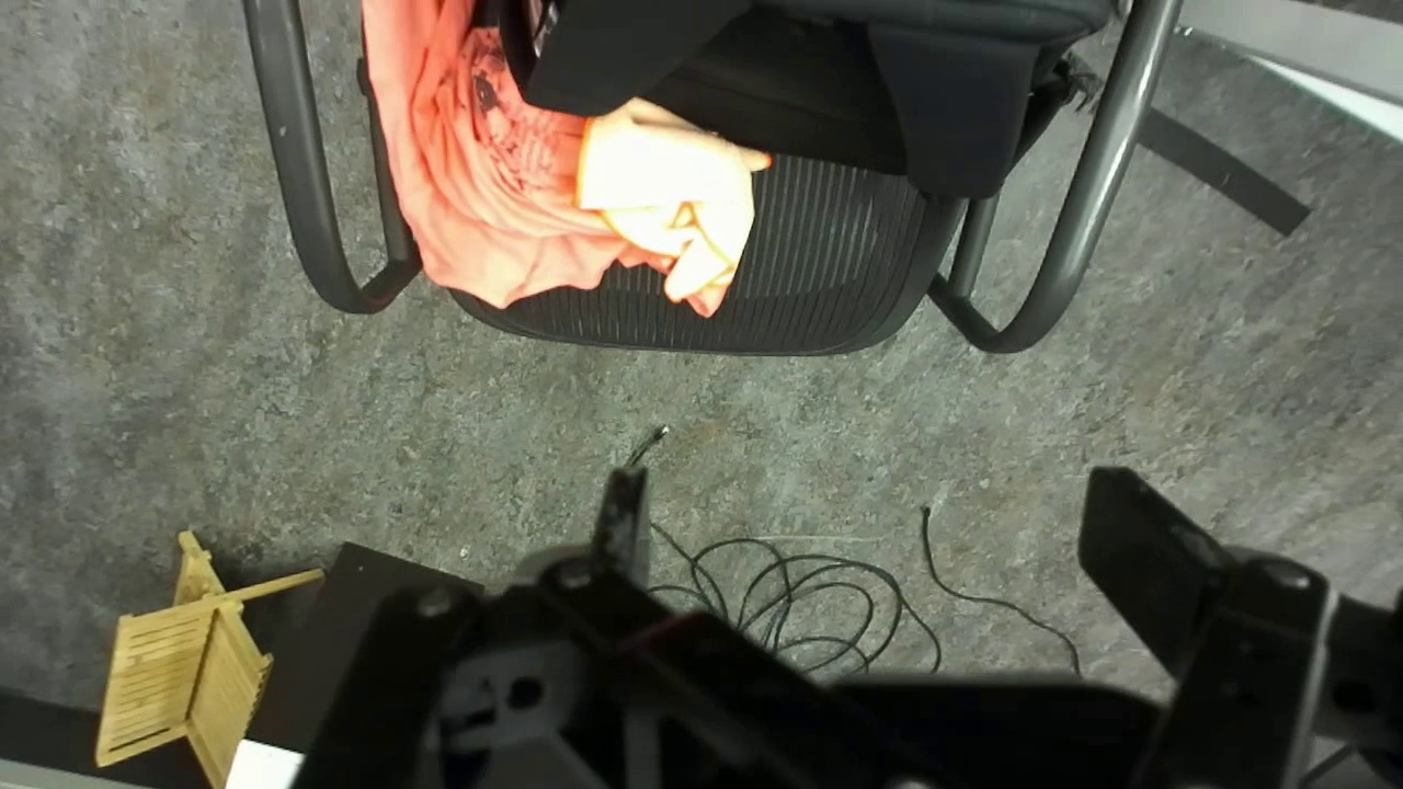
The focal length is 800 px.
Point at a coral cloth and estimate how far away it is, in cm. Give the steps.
Pixel: (485, 151)
Opposite edges: (376, 99), (725, 286)
Apparent size = √((725 - 376)² + (286 - 99)²) = 396 px
Physical size ≈ 34.1 cm
Distance from the camera = focal length × physical size / apparent size = 800 × 34.1 / 396 = 68.9 cm
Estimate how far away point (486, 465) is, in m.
1.552
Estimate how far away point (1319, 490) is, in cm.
156.9
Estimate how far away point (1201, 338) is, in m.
1.398
